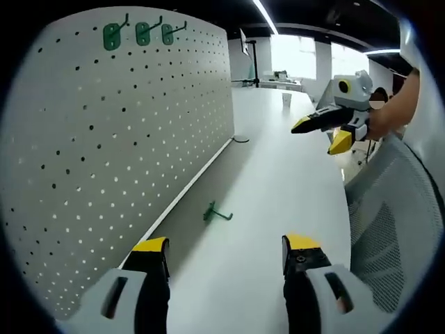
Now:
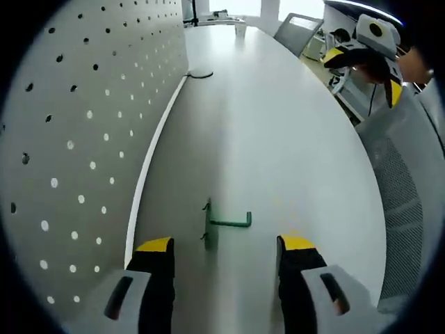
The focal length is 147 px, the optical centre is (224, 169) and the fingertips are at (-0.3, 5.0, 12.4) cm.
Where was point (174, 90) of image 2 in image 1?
[218, 150]
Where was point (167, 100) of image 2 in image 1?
[208, 156]
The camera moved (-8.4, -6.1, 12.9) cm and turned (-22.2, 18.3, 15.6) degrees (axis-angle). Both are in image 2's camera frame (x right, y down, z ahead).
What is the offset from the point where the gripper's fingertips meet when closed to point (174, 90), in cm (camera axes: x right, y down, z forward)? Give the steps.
Same point in image 1: (218, 150)
Lens distortion: too large to triangulate
Depth ≈ 21.9 cm
Right of the camera ≈ -8.6 cm
Down from the camera ≈ -13.7 cm
From the fingertips = (right, down, depth) − fingertips = (-8.6, -13.7, 21.9) − (-0.3, 5.0, 12.4) = (-8.3, -18.7, 9.5) cm
If I closed now, would that point be between the fingertips? no
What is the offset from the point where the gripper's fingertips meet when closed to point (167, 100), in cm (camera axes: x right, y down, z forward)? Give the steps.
Same point in image 1: (208, 156)
Lens distortion: too large to triangulate
Depth ≈ 19.6 cm
Right of the camera ≈ -8.8 cm
Down from the camera ≈ -10.6 cm
From the fingertips = (right, down, depth) − fingertips = (-8.8, -10.6, 19.6) − (-0.3, 5.0, 12.4) = (-8.5, -15.6, 7.2) cm
If I closed now, would that point be between the fingertips? no
